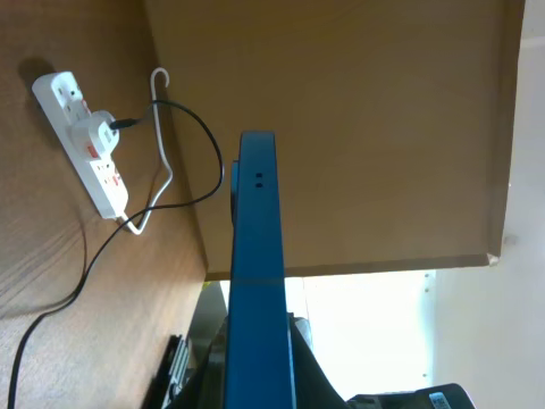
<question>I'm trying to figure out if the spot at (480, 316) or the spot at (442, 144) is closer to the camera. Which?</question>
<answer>The spot at (442, 144)</answer>
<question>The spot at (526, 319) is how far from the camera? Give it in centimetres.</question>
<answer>305.1cm</answer>
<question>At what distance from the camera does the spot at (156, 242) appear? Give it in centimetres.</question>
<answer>71.3cm</answer>
